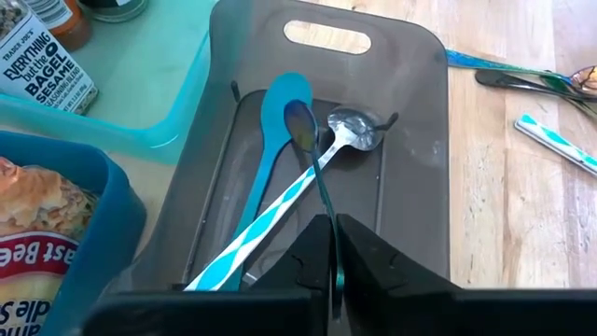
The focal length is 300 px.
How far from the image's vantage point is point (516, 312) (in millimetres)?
34

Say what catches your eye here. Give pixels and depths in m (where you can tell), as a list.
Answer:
- silver spoon [352,130]: 0.213 m
- dark spoon [300,125]
- blue spoon [276,118]: 0.225 m

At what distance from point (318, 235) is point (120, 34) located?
27.6cm

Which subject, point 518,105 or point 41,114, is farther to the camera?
point 518,105

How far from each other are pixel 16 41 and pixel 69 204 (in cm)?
10.1

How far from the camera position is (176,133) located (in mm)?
180

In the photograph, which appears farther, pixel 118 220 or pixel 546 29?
pixel 546 29

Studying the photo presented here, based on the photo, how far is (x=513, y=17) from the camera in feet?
1.00

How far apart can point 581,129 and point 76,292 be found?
37.8 cm

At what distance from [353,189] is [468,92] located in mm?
143

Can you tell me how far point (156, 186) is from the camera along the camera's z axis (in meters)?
0.21

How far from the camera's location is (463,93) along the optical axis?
0.27m

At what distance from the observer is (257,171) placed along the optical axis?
223 mm

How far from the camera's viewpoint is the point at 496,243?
8.57 inches

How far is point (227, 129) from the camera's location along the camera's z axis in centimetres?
23.2

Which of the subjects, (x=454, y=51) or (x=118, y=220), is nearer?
(x=118, y=220)

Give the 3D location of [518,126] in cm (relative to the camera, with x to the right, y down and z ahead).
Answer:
(18.3, -3.8, 25.2)

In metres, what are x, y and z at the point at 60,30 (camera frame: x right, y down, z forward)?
(-0.186, -0.109, 0.231)
